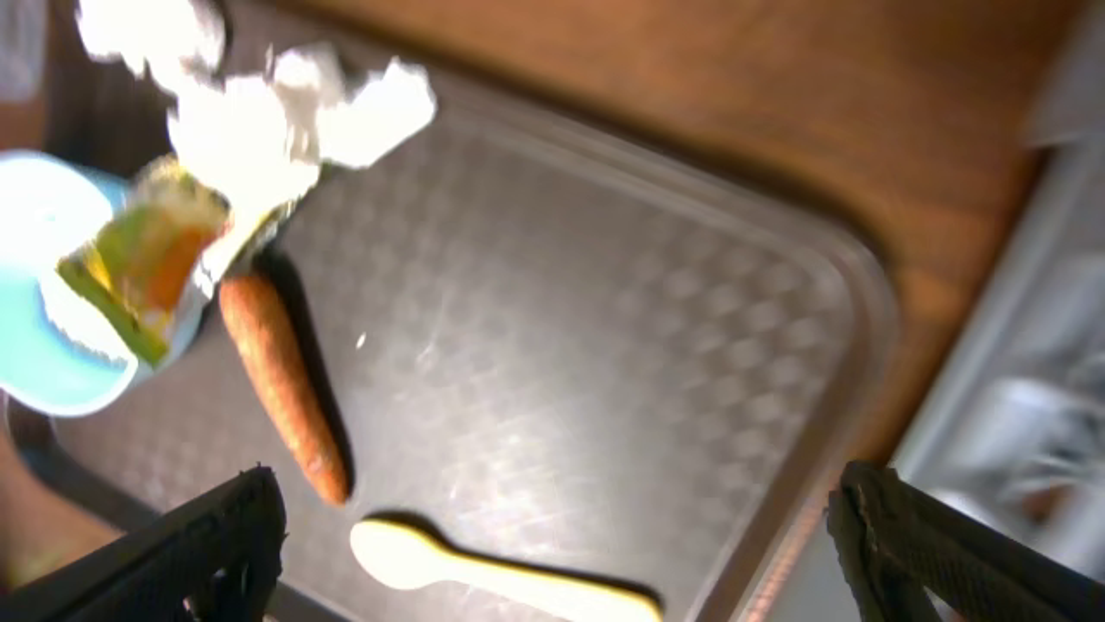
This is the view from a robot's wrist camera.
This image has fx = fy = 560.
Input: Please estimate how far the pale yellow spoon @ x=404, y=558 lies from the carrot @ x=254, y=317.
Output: roughly 141 millimeters
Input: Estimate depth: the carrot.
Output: roughly 260 millimeters
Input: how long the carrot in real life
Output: roughly 119 millimeters
